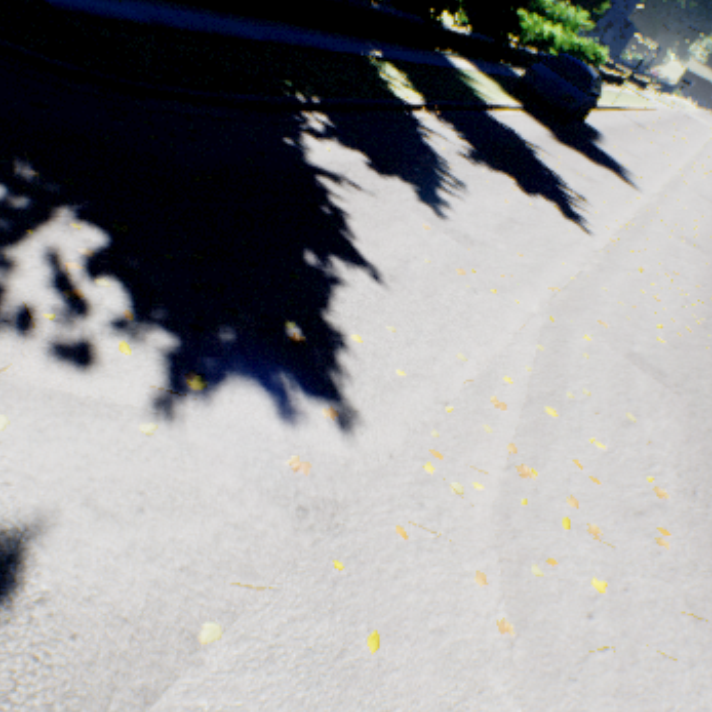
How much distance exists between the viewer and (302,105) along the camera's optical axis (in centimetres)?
901

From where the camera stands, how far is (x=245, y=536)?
328 cm

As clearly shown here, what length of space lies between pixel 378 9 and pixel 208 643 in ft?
52.2

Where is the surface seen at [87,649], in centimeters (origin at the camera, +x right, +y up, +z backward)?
(-101, -109, -260)

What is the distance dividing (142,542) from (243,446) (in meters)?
0.83

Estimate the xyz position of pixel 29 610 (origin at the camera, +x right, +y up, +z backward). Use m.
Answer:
(-1.23, -0.95, -2.61)

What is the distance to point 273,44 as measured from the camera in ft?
35.7

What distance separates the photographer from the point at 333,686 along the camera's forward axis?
115 inches

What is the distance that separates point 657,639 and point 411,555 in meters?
1.61

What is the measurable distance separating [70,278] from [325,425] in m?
1.85

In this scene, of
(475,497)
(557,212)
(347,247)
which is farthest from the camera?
(557,212)

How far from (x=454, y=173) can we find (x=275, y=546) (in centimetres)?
782

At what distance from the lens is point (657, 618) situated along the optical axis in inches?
162

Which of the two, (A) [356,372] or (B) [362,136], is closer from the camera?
(A) [356,372]

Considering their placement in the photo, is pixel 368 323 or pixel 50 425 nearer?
pixel 50 425

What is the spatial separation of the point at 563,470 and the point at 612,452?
77 centimetres

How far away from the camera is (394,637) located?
3.22 metres

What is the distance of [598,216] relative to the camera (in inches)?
464

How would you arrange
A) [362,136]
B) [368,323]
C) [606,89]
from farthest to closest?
[606,89] → [362,136] → [368,323]

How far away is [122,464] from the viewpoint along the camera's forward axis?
3274mm

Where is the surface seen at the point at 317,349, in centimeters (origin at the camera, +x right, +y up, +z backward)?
(-27, 6, -471)

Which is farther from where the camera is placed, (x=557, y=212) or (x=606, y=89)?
(x=606, y=89)

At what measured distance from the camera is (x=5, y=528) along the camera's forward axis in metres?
2.80
